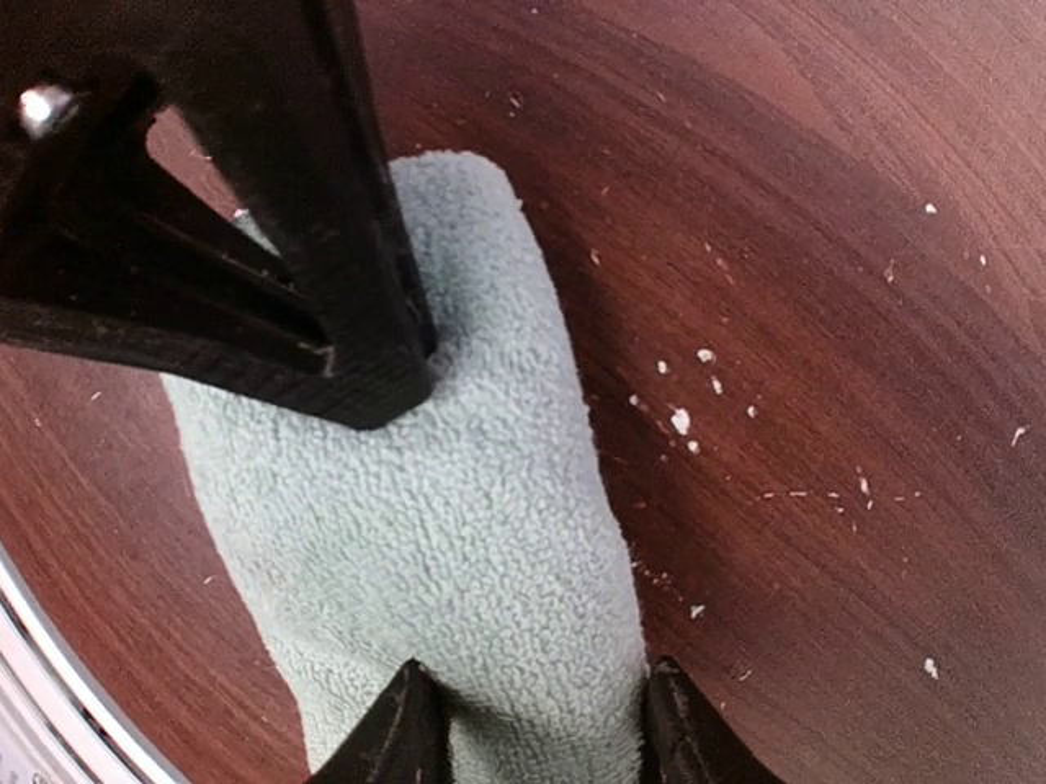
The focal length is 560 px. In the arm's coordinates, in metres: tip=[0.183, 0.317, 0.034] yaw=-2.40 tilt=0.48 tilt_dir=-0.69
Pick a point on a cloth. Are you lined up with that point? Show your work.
Cloth: pixel (448, 538)
Where the gripper would land: (540, 685)
Gap right in the picture ≈ -0.013 m
Gap up in the picture ≈ 0.032 m
Picture right, in the arm's axes = (cos(yaw), sin(yaw)) = (cos(-2.40), sin(-2.40)) = (-0.737, -0.675)
Picture up, in the arm's axes = (-sin(yaw), cos(yaw)) = (0.675, -0.737)
Move = gap right × picture right + gap up × picture up = -0.013 × (-0.737, -0.675) + 0.032 × (0.675, -0.737) = (0.031, -0.015) m
New position = tip + move = (0.183, 0.317) + (0.031, -0.015) = (0.214, 0.302) m
Length of the move = √(0.031² + (-0.015)²) = 0.034 m
Lined up (within 0.02 m)? 0.034 ≥ 0.02, so no
